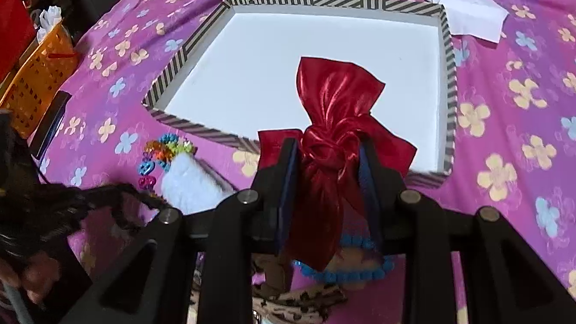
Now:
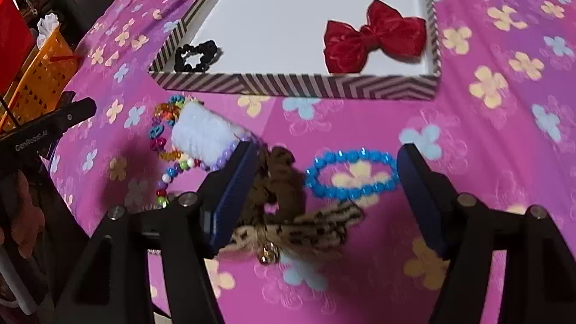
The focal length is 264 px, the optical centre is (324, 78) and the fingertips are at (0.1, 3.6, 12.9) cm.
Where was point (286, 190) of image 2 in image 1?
[274, 269]
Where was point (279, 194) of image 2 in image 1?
[267, 271]
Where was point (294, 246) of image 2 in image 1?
[277, 319]
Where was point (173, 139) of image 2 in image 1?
[163, 189]
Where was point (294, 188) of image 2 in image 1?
[283, 268]
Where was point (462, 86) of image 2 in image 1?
[470, 174]
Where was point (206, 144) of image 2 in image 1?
[195, 204]
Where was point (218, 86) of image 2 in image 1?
[213, 137]
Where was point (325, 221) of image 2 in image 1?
[310, 302]
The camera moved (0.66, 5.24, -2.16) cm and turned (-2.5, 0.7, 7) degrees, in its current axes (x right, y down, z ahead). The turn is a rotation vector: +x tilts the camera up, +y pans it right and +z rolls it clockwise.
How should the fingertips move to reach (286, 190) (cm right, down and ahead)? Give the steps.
Same point in image 1: (274, 269)
Lens distortion: too large to triangulate
Estimated depth ≈ 17.9 cm
Right of the camera ≈ -2.8 cm
Down from the camera ≈ 8.2 cm
From the fingertips = (right, down, depth) - fingertips = (-2.8, 8.2, 17.9) - (0.1, 3.6, 12.9) = (-2.9, 4.6, 5.0) cm
Is that point where the fingertips would close? no
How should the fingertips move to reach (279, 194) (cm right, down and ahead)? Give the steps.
Same point in image 1: (267, 271)
Lens distortion: too large to triangulate
Estimated depth ≈ 17.8 cm
Right of the camera ≈ -3.3 cm
Down from the camera ≈ 8.5 cm
From the fingertips = (right, down, depth) - fingertips = (-3.3, 8.5, 17.8) - (0.1, 3.6, 12.9) = (-3.4, 4.9, 4.9) cm
Is that point where the fingertips would close? no
